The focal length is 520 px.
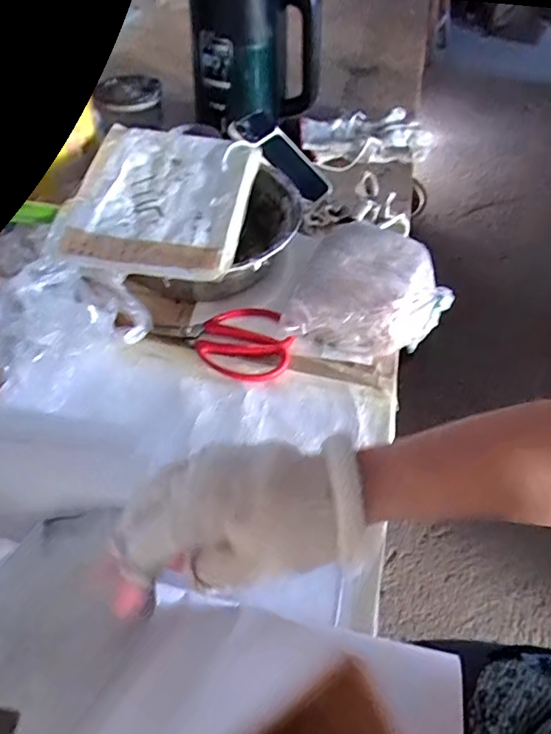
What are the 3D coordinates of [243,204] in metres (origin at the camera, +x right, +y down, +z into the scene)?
(-0.034, -0.169, 0.545)

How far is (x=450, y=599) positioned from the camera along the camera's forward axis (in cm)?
101.9

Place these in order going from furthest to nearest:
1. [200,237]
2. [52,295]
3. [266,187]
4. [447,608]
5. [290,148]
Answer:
[447,608], [290,148], [266,187], [200,237], [52,295]

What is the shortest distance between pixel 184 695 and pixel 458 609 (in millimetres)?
842

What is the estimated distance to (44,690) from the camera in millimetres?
309

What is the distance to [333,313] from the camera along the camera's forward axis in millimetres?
499

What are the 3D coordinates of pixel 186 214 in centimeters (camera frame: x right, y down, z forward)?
(-9.2, -15.8, 53.9)

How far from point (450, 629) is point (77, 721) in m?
0.88

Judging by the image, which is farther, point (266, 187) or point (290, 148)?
point (290, 148)

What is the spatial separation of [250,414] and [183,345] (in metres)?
0.10

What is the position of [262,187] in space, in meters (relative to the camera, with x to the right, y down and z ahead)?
(-0.016, -0.216, 0.626)

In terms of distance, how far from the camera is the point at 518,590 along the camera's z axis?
3.349ft

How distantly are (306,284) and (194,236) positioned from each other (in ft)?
0.40

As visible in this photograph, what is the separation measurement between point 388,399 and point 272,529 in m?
0.26

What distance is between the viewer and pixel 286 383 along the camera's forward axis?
1.654 ft

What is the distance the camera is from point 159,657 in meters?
0.34

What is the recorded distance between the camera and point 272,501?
266 millimetres

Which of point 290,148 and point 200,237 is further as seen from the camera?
point 290,148

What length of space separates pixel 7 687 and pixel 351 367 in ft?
1.20

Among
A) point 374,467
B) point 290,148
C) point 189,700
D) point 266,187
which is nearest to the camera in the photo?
point 374,467

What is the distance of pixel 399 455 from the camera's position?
0.28m

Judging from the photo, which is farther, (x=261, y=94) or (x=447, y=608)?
(x=447, y=608)

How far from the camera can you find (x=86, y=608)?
335mm
